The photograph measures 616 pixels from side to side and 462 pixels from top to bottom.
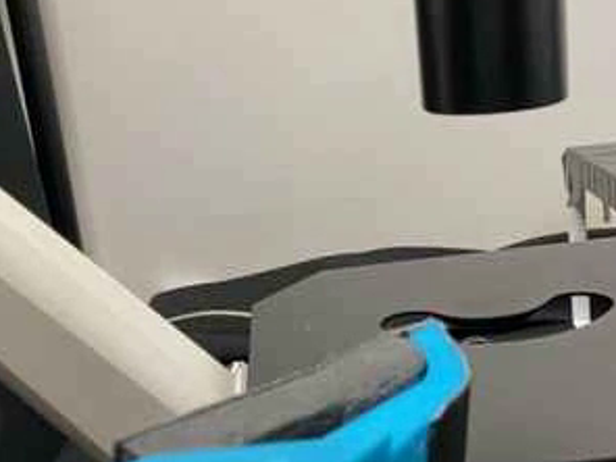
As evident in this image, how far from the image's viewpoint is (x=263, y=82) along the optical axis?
1133 mm

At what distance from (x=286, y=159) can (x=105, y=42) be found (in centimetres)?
25.8

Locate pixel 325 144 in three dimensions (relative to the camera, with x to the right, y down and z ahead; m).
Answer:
(0.022, -0.106, 1.151)

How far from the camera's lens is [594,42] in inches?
43.41

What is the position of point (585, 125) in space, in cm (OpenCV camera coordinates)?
(33.6, -12.7, 113.0)

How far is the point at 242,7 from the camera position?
3.648 ft

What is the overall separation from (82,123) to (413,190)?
41.7 centimetres

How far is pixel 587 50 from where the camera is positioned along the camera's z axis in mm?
1105

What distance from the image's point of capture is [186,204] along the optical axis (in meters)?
1.177

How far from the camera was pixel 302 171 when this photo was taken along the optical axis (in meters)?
1.160

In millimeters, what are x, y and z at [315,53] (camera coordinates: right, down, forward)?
(9, -214, 1122)

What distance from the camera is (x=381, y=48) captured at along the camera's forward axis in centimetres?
111.8

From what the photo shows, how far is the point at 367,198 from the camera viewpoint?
1.166 meters

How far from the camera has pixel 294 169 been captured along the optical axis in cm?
116.0
